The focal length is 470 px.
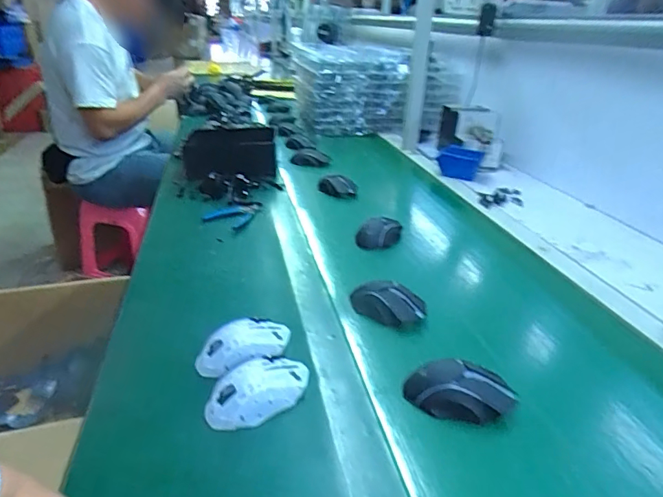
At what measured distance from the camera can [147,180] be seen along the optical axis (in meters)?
1.625

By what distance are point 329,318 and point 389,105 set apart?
1137 mm

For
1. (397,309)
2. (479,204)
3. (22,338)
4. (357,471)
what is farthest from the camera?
(479,204)

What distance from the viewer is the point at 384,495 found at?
0.417m

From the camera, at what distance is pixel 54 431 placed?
22.62 inches

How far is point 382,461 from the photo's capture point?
444 millimetres

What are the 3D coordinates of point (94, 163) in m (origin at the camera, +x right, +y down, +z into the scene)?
(-0.801, -0.288, 1.593)

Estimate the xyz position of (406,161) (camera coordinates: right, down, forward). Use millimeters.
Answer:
(222, -258, 1395)

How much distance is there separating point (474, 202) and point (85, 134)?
4.151 ft

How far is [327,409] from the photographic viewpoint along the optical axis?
502 millimetres

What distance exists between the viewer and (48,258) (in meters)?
2.213

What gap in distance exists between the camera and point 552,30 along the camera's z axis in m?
1.346

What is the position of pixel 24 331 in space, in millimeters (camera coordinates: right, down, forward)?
(-590, 158, 904)

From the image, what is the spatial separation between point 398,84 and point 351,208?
2.252 ft

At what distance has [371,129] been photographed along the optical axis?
1.644 m

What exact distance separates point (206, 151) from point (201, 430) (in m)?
0.916

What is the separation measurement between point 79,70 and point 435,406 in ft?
4.820

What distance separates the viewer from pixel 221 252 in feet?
2.730

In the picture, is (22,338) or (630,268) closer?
(630,268)

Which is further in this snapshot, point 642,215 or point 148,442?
point 642,215

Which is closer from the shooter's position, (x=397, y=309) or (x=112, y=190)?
(x=397, y=309)

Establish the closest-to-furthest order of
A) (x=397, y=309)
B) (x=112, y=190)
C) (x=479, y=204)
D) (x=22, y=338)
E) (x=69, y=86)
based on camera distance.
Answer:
(x=397, y=309)
(x=22, y=338)
(x=479, y=204)
(x=69, y=86)
(x=112, y=190)

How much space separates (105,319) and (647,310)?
93.5cm
